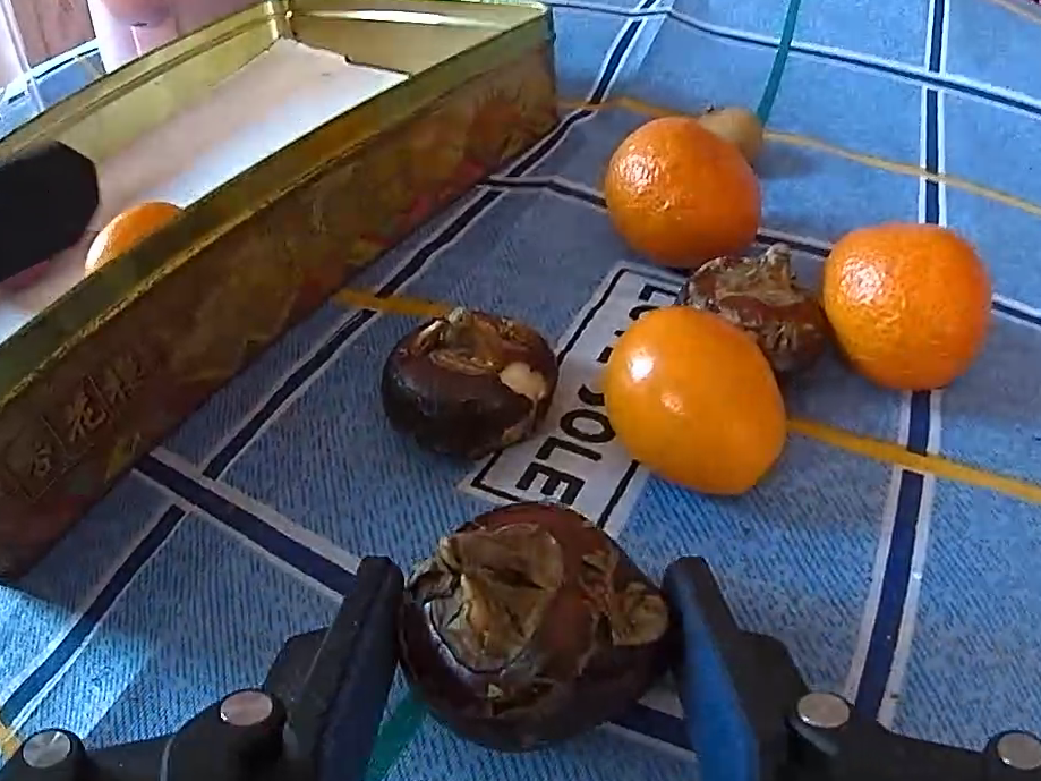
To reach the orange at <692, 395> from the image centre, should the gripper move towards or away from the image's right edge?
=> Towards
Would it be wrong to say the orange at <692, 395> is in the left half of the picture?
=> Yes
